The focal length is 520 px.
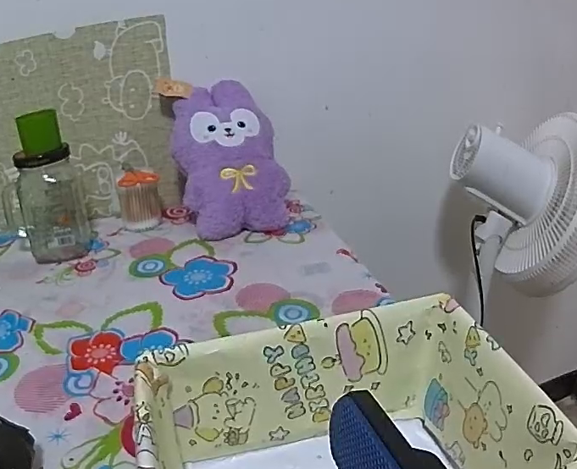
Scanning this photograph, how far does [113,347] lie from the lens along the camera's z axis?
44.0 centimetres

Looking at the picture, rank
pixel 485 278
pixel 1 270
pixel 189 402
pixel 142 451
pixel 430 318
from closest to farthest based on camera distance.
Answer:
pixel 142 451, pixel 189 402, pixel 430 318, pixel 1 270, pixel 485 278

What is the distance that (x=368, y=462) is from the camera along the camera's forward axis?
0.330 feet

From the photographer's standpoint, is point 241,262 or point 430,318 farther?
point 241,262

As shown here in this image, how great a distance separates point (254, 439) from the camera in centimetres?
30.5

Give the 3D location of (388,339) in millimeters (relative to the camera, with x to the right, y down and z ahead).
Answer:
(63, 62, 311)

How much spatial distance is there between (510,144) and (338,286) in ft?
1.296

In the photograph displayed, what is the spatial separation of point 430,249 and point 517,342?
42.9 centimetres

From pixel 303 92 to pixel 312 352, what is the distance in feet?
1.801

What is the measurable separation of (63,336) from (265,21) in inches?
20.38

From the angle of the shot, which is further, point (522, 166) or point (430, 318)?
point (522, 166)

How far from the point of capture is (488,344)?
272mm

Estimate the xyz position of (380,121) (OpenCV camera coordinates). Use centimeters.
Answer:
(15.5, -17.9, 82.6)

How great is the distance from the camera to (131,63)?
0.680 m

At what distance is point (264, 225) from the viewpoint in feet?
2.151

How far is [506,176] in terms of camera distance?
2.359 ft

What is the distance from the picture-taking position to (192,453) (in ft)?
0.970

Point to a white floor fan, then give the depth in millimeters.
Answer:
[540,205], 730 millimeters
